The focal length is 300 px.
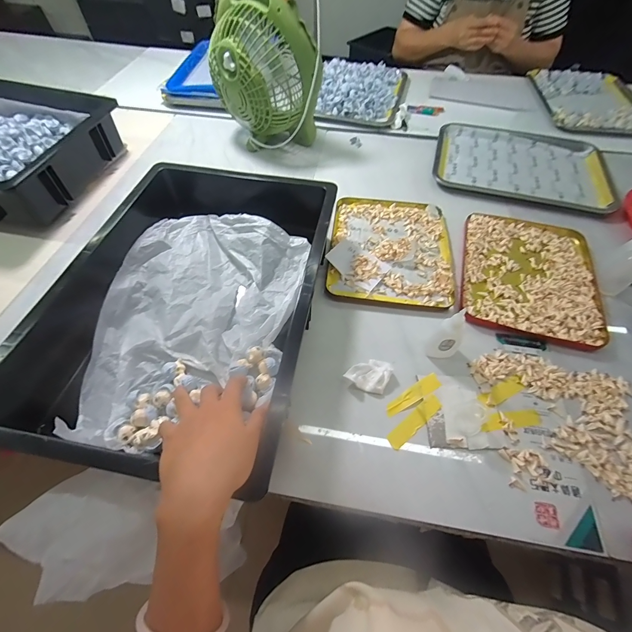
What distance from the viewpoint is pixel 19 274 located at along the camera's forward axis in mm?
487

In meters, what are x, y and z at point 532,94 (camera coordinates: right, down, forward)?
(0.613, -0.626, 0.863)

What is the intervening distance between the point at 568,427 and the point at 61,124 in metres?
1.017

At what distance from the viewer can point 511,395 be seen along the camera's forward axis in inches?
15.70

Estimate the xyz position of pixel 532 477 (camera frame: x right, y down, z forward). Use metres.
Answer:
(0.243, 0.181, 0.341)

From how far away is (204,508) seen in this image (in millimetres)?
217

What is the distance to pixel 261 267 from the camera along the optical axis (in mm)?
475

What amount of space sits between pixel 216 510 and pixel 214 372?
0.619 feet

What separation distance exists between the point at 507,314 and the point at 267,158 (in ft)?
1.923

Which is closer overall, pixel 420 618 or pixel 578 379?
pixel 420 618

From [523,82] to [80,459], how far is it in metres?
1.302

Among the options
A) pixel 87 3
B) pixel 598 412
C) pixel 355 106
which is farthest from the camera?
pixel 87 3

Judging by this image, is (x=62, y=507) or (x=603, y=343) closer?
(x=62, y=507)

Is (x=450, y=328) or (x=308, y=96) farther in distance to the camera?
(x=308, y=96)

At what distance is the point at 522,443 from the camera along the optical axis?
36.2 cm

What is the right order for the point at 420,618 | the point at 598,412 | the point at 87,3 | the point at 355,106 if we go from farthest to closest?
1. the point at 87,3
2. the point at 355,106
3. the point at 598,412
4. the point at 420,618

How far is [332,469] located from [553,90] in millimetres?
1163

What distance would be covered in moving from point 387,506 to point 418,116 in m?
0.896

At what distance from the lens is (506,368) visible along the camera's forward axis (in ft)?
1.345

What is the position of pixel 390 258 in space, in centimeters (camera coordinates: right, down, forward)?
(12.6, -9.9, 51.9)

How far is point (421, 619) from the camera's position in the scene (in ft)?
0.670

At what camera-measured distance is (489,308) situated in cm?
46.4

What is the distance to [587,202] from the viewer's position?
0.612 metres
